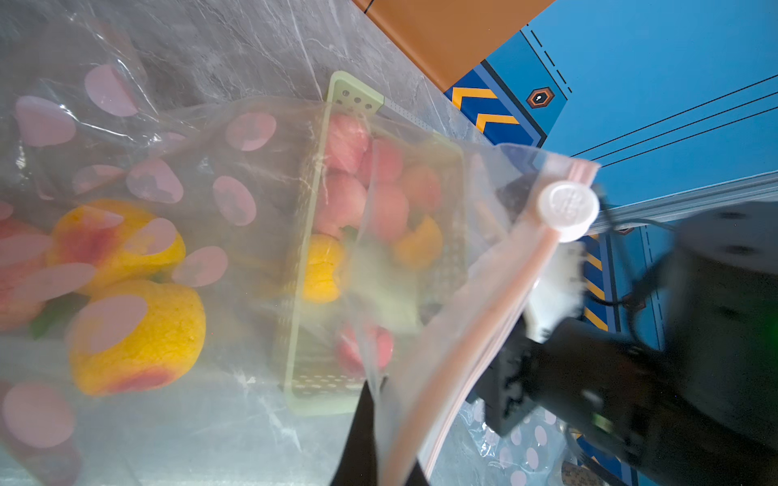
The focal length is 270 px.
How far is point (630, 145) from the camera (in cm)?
58.2
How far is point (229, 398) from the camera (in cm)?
24.3
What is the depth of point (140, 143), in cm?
23.7
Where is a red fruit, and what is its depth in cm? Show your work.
Pixel: (347, 132)
Endpoints: (341, 170), (352, 117)
Span in the image = sqrt((352 - 341)^2 + (170 - 117)^2) = 54 px
Physical span: about 6.0 cm
Depth = focal length * physical span / span in the image = 270 * 6.0 / 54 = 30.0 cm
